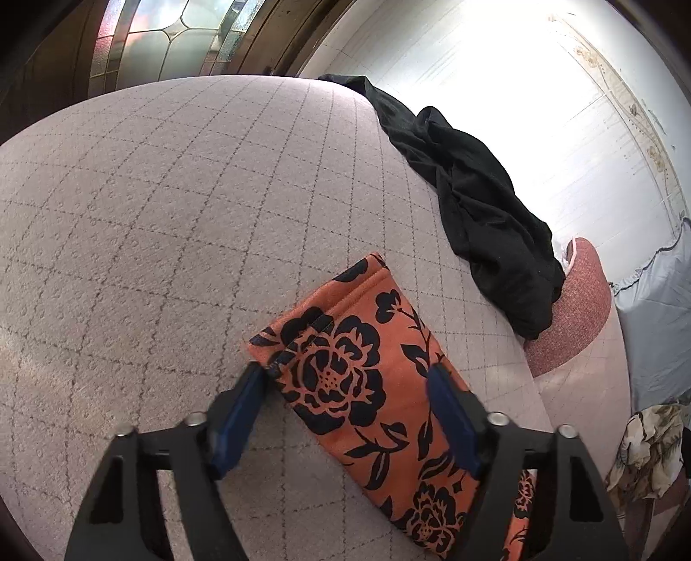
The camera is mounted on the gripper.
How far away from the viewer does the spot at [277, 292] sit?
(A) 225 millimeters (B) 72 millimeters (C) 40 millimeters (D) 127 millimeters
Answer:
D
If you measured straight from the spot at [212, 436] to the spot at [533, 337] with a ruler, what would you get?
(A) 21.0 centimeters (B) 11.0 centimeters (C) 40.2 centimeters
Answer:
C
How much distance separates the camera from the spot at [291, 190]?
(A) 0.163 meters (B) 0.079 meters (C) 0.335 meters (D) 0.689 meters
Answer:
A
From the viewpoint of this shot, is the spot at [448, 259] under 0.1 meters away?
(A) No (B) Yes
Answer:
A
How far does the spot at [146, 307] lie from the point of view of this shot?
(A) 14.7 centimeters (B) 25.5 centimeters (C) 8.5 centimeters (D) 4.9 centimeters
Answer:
C
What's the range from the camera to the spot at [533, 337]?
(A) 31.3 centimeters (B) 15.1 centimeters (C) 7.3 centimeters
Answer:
A
